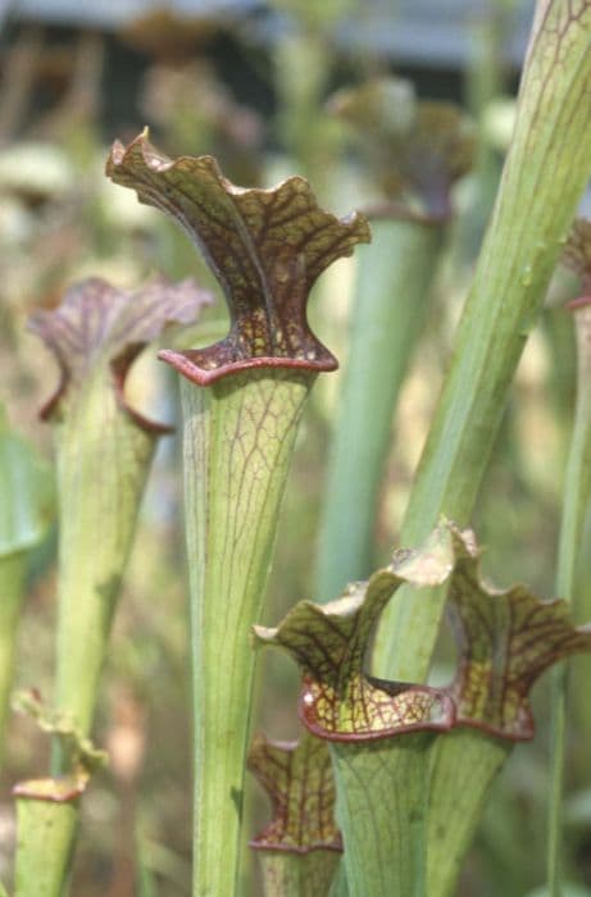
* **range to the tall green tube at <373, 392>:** 38 in.
